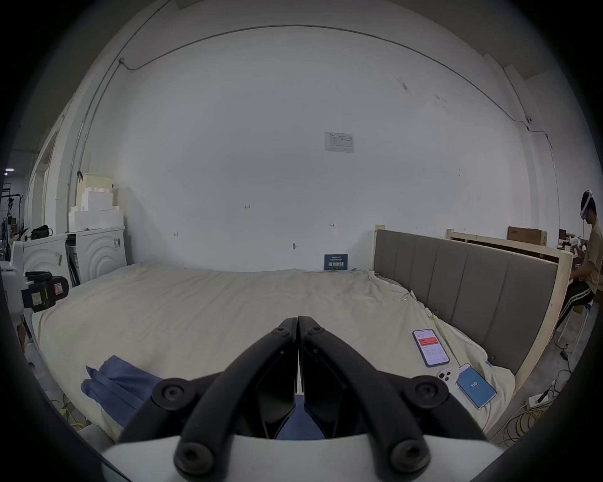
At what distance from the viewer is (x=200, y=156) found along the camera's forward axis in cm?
116.3

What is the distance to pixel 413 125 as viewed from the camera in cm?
117.5

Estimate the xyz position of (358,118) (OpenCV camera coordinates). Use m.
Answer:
(0.451, -0.984, 1.163)

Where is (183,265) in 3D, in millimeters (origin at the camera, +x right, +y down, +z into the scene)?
(-974, 196, 1262)

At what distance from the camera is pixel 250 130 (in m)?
1.15

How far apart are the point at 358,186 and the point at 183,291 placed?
130.7 cm

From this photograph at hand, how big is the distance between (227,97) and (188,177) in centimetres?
76.3

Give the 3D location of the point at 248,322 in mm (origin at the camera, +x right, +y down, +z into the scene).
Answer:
(-191, 291, 585)

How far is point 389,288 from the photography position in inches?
31.58

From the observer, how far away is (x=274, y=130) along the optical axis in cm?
116.1

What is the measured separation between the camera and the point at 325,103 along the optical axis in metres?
1.14

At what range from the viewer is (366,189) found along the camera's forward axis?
1241 mm

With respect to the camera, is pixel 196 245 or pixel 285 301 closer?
pixel 285 301

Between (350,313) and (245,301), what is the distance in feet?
1.50

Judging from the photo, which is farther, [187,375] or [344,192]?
[344,192]

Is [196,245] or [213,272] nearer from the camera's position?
[213,272]

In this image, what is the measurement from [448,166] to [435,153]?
8.12 inches

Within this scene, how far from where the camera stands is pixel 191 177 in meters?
1.18

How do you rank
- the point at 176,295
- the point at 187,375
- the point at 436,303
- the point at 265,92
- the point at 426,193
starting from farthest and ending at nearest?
1. the point at 426,193
2. the point at 265,92
3. the point at 176,295
4. the point at 436,303
5. the point at 187,375

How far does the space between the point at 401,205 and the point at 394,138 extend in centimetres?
57.3

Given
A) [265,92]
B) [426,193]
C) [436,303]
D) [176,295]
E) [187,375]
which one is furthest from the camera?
[426,193]

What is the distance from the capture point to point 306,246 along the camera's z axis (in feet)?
4.19

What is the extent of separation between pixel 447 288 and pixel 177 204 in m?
1.75
